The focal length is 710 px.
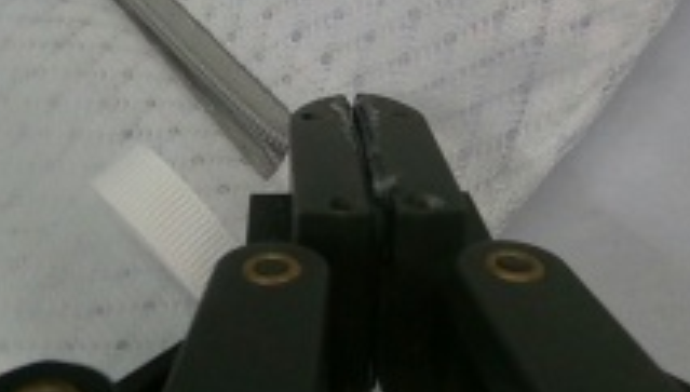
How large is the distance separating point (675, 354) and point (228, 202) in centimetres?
6.5

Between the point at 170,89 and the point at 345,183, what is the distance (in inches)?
1.96

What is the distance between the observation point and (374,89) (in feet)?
0.344

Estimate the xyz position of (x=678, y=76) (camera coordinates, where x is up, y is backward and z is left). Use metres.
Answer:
(0.019, -0.113, -0.053)

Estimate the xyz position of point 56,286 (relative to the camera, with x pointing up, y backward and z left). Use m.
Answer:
(-0.013, -0.098, 0.040)

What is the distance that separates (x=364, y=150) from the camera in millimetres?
88

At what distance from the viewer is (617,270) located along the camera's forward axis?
0.342 feet

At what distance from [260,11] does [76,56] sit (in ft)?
0.112

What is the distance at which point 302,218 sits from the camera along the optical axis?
7.5 cm

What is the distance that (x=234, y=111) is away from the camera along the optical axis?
0.366 feet

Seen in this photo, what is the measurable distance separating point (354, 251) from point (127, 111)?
56 millimetres

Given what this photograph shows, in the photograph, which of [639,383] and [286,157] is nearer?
[639,383]

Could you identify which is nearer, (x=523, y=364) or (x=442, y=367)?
(x=523, y=364)

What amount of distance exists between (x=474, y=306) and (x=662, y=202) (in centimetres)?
5.5

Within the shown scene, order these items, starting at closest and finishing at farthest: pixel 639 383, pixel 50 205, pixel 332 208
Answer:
1. pixel 639 383
2. pixel 332 208
3. pixel 50 205

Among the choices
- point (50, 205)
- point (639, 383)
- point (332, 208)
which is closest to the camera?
point (639, 383)

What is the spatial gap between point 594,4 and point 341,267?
0.058m

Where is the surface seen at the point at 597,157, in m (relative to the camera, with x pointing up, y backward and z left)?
(0.006, -0.106, -0.037)

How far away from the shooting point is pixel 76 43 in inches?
4.87

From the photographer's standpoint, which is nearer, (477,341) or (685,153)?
(477,341)

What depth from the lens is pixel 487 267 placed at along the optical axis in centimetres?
7.0

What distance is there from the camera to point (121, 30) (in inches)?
5.01

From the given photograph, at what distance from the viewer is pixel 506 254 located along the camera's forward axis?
0.072 m
